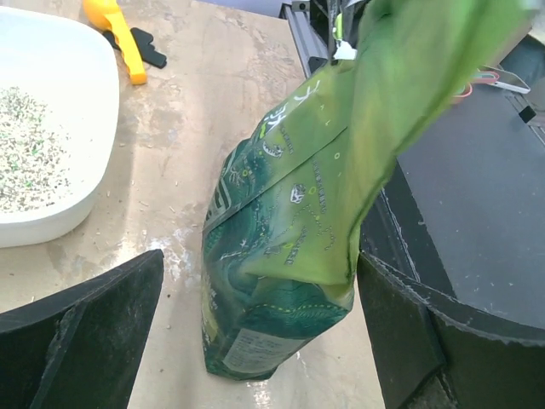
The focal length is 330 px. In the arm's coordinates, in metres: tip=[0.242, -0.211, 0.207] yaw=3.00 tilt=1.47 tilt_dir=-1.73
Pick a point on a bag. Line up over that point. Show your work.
Bag: at (298, 187)
Where the gripper would land: (238, 312)
Error right in the image ≈ 0.024 m
Error up in the image ≈ 0.057 m
Image right, in the arm's axes = (cos(yaw), sin(yaw)) = (cos(3.00), sin(3.00)) = (-0.990, 0.141)
Image up, in the arm's axes = (-sin(yaw), cos(yaw)) = (-0.141, -0.990)
Move = error right × image right + error up × image up = 0.024 × (-0.990, 0.141) + 0.057 × (-0.141, -0.990) = (-0.032, -0.053) m
New position = tip + move = (0.242, -0.211) + (-0.032, -0.053) = (0.210, -0.264) m
Length of the move = √((-0.032)² + (-0.053)²) = 0.062 m
Already lined up (within 0.02 m)? 0.062 ≥ 0.02, so no
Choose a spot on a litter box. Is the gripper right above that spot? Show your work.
Litter box: at (54, 57)
Where the gripper would land: (238, 312)
Error right in the image ≈ -0.237 m
Error up in the image ≈ 0.316 m
Image right, in the arm's axes = (cos(yaw), sin(yaw)) = (cos(3.00), sin(3.00)) = (-0.990, 0.141)
Image up, in the arm's axes = (-sin(yaw), cos(yaw)) = (-0.141, -0.990)
Move = error right × image right + error up × image up = -0.237 × (-0.990, 0.141) + 0.316 × (-0.141, -0.990) = (0.190, -0.346) m
New position = tip + move = (0.242, -0.211) + (0.190, -0.346) = (0.432, -0.557) m
Length of the move = √(0.190² + (-0.346)²) = 0.395 m
Lined up (within 0.02 m)? 0.395 ≥ 0.02, so no
